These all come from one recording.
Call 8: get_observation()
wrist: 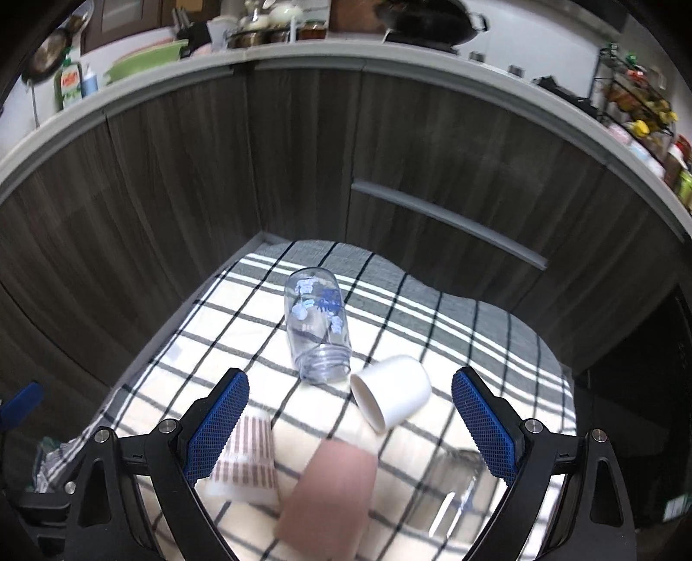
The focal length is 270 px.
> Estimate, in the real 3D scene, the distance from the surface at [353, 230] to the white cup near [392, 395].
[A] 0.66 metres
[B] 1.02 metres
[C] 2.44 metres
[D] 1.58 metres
[A] 0.66 metres
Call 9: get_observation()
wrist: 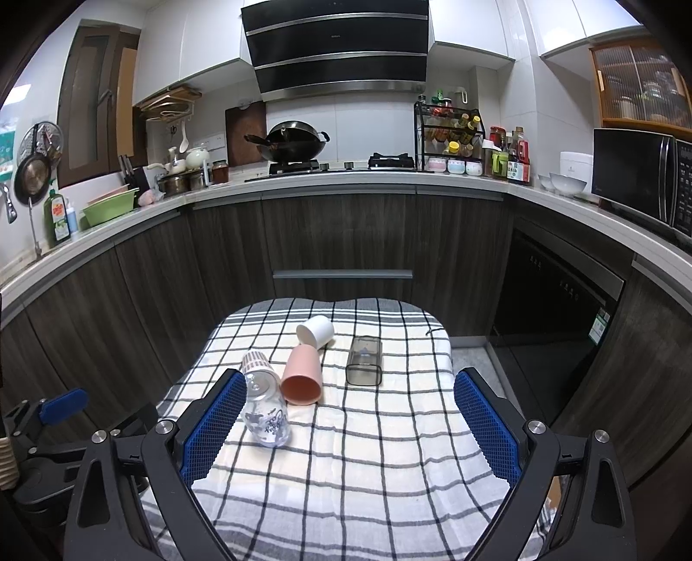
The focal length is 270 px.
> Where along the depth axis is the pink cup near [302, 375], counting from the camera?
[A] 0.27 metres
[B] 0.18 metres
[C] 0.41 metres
[C] 0.41 metres
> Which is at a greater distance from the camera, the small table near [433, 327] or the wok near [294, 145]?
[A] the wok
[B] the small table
[A] the wok
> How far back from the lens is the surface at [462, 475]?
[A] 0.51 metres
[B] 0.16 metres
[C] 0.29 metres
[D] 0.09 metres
[C] 0.29 metres
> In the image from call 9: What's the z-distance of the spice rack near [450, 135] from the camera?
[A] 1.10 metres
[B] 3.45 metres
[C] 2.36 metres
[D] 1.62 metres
[A] 1.10 metres
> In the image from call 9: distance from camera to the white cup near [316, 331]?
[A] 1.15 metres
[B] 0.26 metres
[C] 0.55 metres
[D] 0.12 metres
[C] 0.55 metres
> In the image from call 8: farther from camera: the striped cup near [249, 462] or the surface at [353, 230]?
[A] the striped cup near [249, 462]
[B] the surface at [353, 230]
[B] the surface at [353, 230]
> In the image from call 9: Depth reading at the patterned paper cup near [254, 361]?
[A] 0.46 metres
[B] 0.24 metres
[A] 0.46 metres
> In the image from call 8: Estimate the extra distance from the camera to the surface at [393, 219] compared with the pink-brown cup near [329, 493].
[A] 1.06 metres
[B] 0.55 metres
[B] 0.55 metres
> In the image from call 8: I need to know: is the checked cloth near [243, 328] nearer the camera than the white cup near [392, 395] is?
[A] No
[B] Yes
[A] No
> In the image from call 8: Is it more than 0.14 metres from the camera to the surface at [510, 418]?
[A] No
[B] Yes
[A] No
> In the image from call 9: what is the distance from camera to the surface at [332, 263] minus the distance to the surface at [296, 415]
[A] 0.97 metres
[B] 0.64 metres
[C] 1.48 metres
[B] 0.64 metres
